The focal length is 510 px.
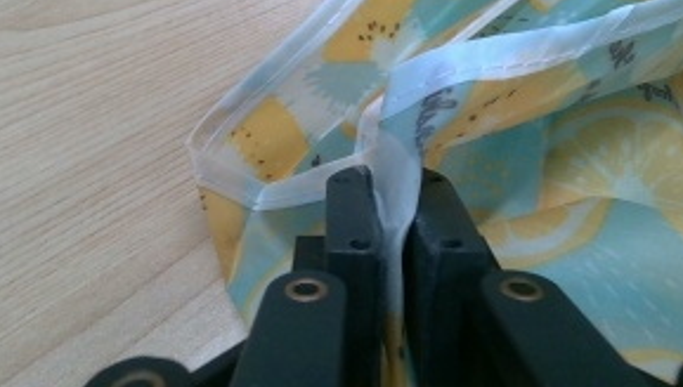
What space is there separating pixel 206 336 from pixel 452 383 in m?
0.062

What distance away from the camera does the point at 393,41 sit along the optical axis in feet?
0.493

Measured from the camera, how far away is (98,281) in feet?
0.405

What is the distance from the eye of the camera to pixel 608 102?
0.472 feet

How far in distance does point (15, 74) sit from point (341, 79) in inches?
3.98

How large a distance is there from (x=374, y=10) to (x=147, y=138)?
2.94 inches

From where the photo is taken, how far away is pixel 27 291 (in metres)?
0.122

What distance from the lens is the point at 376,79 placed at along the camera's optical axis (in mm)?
146

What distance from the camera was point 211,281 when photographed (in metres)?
0.123

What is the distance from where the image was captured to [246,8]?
0.166 metres

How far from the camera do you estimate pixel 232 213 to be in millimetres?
117

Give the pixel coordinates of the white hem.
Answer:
(398,152)

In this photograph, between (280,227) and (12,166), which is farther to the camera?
(12,166)

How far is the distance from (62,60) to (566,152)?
15.1 centimetres

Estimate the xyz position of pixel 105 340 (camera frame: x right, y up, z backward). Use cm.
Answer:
(-5.4, -3.4, -11.7)

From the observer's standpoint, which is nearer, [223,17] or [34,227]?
[34,227]

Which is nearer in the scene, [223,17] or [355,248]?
[355,248]

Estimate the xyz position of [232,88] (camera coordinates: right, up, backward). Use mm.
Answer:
(-31, 30, -146)
